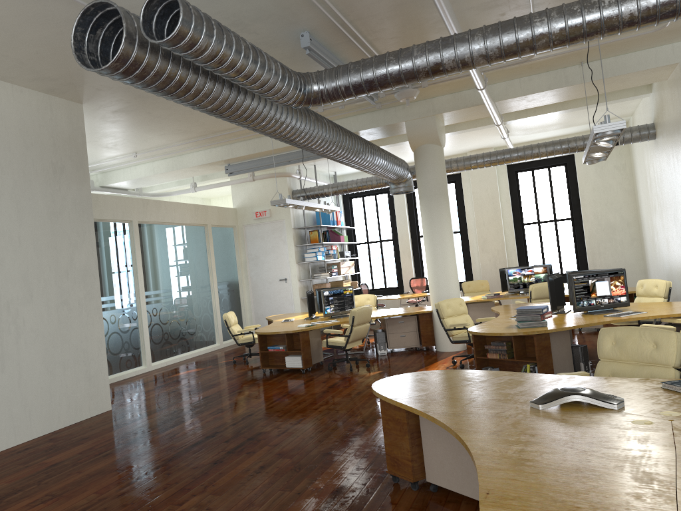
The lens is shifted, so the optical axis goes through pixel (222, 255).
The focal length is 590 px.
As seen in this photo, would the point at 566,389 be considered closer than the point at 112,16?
Yes

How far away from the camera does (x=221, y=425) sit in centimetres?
691

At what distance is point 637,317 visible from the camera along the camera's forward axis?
7.10m

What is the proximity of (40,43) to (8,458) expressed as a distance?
452 cm

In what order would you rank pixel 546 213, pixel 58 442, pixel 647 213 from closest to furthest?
pixel 58 442
pixel 647 213
pixel 546 213

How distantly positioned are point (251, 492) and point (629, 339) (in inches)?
125

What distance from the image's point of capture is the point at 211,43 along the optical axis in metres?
4.34

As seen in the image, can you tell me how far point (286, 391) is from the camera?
8456mm

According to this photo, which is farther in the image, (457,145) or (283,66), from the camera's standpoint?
(457,145)

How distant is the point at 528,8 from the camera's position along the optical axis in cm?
680

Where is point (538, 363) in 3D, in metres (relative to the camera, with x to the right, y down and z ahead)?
(3.67, 1.26, 6.85)

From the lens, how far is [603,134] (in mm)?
6523

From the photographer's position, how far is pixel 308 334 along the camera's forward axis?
990 centimetres

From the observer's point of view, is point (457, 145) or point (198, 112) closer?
point (198, 112)

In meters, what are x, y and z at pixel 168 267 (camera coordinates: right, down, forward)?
(-1.18, 0.27, 12.89)

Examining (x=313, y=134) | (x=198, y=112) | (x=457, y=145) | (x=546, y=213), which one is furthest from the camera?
(x=546, y=213)

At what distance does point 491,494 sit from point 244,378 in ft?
24.9

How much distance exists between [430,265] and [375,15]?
537 cm

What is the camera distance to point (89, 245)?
8420 mm

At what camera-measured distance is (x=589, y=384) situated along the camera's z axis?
4063 millimetres

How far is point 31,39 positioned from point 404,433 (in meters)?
5.29

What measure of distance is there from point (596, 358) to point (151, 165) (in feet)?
29.8

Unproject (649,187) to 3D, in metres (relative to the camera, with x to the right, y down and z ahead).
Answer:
(8.96, -1.43, 12.38)
